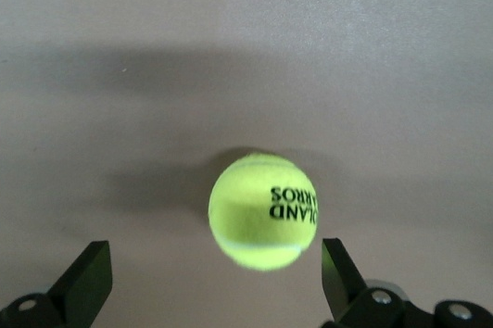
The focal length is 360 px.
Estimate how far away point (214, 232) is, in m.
0.21
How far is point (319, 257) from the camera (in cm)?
25.6
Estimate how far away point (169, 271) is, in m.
0.26
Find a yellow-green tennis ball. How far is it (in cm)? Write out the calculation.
Location: (263, 209)
Edge pixels: (208, 212), (317, 212)
Apparent size = 317 − 208 = 109 px
Real size ≈ 6.2 cm
Depth = focal length × real size ÷ apparent size = 360 × 6.2 ÷ 109 = 20.5 cm
